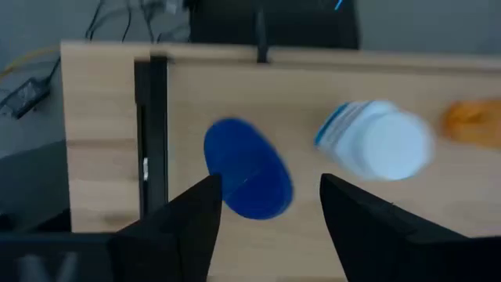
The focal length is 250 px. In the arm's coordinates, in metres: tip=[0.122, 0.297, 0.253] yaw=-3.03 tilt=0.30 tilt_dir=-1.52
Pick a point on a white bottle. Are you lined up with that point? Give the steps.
White bottle: at (374, 137)
Going straight down, the gripper lands at: (262, 158)
Gap right in the picture ≈ 0.059 m
Gap up in the picture ≈ 0.021 m
Picture right, in the arm's axes = (cos(yaw), sin(yaw)) = (cos(-3.03), sin(-3.03)) = (-0.994, -0.111)
Picture up, in the arm's axes = (-sin(yaw), cos(yaw)) = (0.111, -0.994)
Move = gap right × picture right + gap up × picture up = 0.059 × (-0.994, -0.111) + 0.021 × (0.111, -0.994) = (-0.056, -0.027) m
Goal = tip + move = (0.122, 0.297) + (-0.056, -0.027) = (0.066, 0.270) m
Length of the move = √((-0.056)² + (-0.027)²) = 0.062 m
Lined up (within 0.02 m)? 0.062 ≥ 0.02, so no
